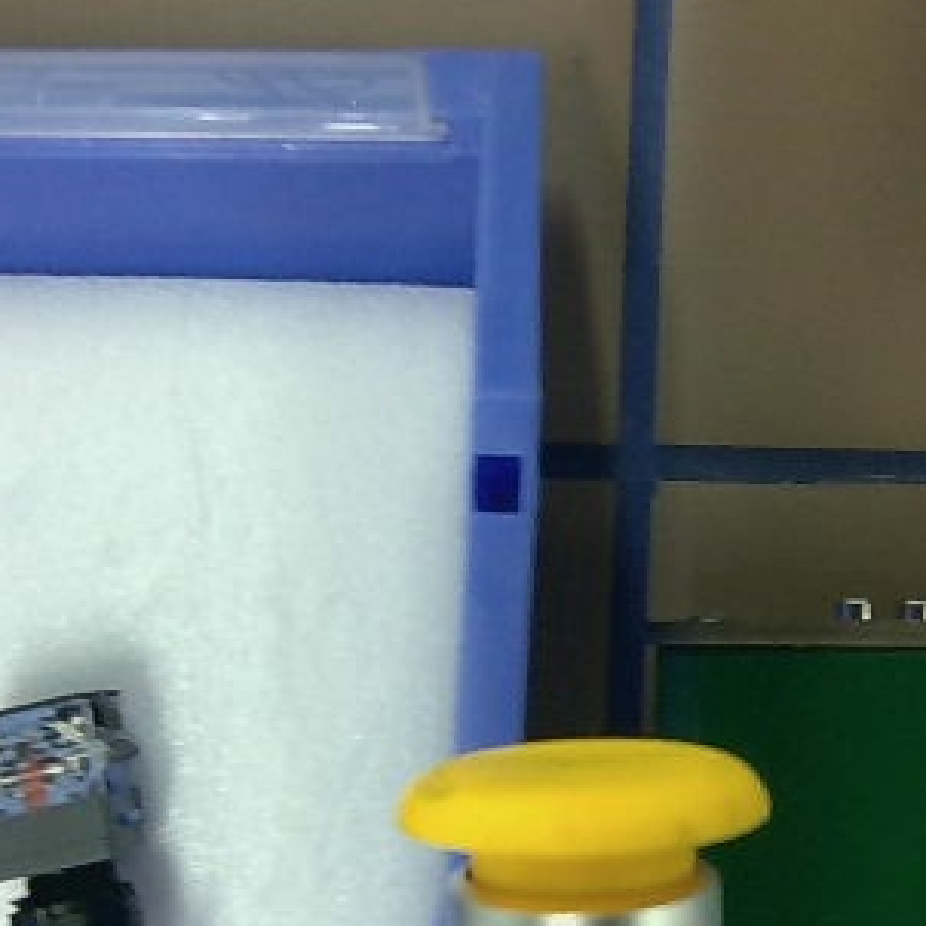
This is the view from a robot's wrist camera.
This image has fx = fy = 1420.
<question>Length of the yellow-capped button at <577, 823>?
a. 12 mm
b. 37 mm
c. 17 mm
d. 25 mm</question>
<answer>b. 37 mm</answer>
